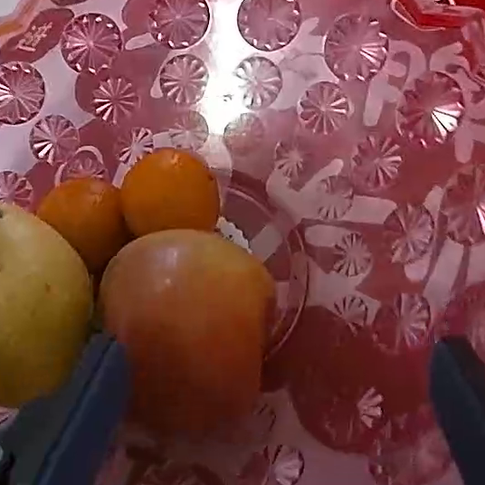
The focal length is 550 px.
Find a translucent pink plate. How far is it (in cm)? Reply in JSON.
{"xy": [389, 166], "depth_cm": 21.7}
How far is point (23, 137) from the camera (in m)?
0.234
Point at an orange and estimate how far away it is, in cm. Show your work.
Position in the image: (167, 190)
Endpoints: (121, 195), (218, 186)
Span in the image = √((218 - 121)² + (195 - 186)²) = 97 px
Actual span ≈ 3.8 cm
Distance = focal length · actual span / span in the image = 550 · 3.8 / 97 = 21.5 cm
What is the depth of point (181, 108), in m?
0.252
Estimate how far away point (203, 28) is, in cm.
24.4
